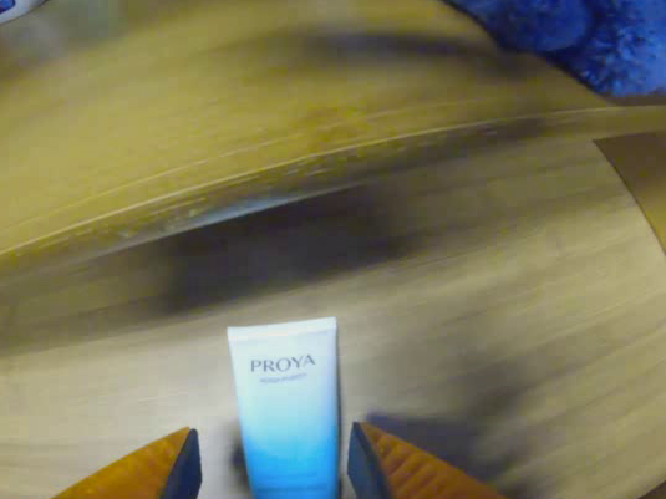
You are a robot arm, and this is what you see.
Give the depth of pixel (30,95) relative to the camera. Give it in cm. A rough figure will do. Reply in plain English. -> The estimated depth of pixel (30,95) from the camera is 10 cm.
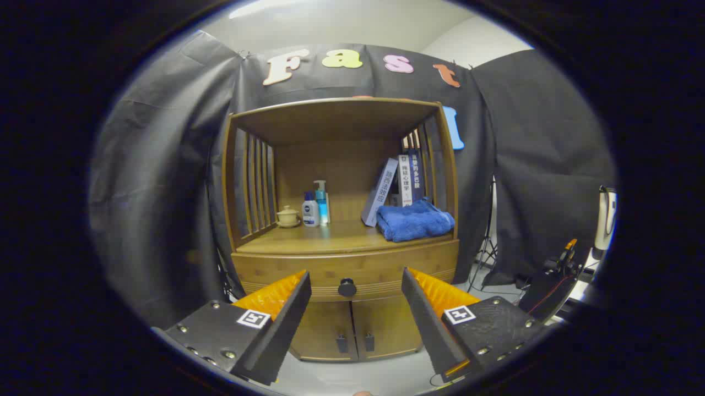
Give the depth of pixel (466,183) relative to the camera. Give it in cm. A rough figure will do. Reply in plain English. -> The estimated depth of pixel (466,183) from the camera is 87 cm.
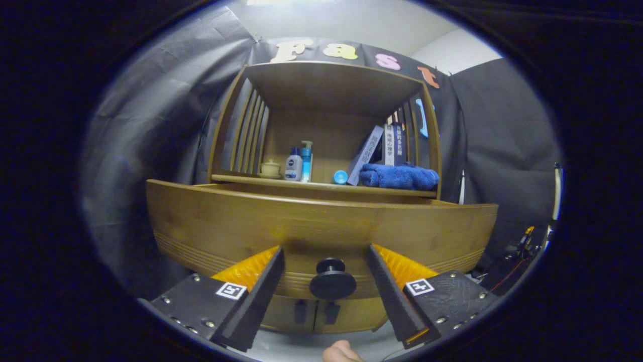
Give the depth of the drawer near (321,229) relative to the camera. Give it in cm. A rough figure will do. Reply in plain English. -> The estimated depth of the drawer near (321,229) from the camera is 14 cm.
